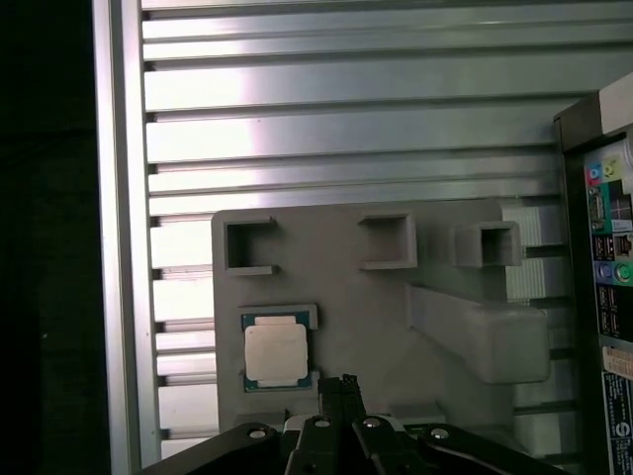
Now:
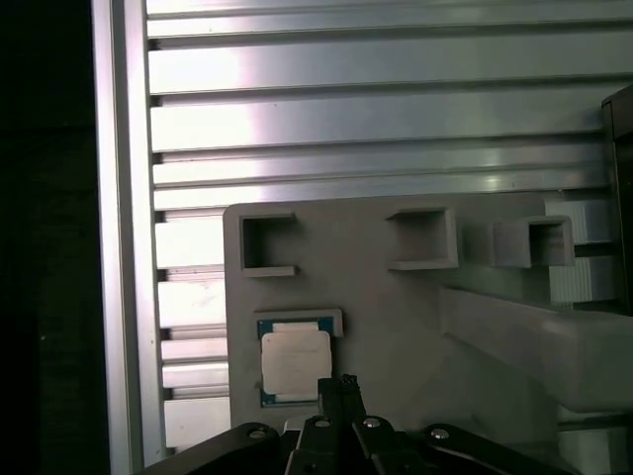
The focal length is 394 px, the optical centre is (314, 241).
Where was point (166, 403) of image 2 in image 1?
[160, 389]
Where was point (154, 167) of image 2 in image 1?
[150, 177]
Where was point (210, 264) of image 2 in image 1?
[200, 264]
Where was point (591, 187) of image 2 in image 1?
[545, 194]
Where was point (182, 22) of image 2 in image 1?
[175, 45]
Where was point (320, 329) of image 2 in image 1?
[298, 322]
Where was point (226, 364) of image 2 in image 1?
[213, 354]
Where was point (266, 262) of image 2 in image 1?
[249, 262]
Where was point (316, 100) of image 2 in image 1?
[296, 116]
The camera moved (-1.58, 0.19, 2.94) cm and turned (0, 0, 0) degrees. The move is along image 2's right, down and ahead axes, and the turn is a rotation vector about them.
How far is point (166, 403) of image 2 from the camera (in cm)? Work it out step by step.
Same point in image 1: (160, 389)
Lens distortion: small
Corrected for the turn = (160, 389) rotated by (0, 0, 0) degrees = (160, 389)
Parallax in y = 389 - 403 = -14 px
Pixels from centre = 389 - 241 = 148 px
Depth = (focal length · move down - pixels from centre · move ahead) / parallax = (394 · 0.19 - 148 · 2.94) / (-14) = (74.86 - 435.12) / (-14) = -360.26 / (-14) = 25.7 cm
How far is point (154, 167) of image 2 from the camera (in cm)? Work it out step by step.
Same point in image 1: (150, 177)
Lens distortion: small
Corrected for the turn = (150, 177) rotated by (0, 0, 0) degrees = (150, 177)
Parallax in y = 177 - 167 = 10 px
Pixels from centre = 177 - 241 = -64 px
Depth = (focal length · move down - pixels from centre · move ahead) / parallax = (394 · 0.19 - (-64) · 2.94) / 10 = (74.86 - (-188.16)) / 10 = 263.02 / 10 = 26.3 cm
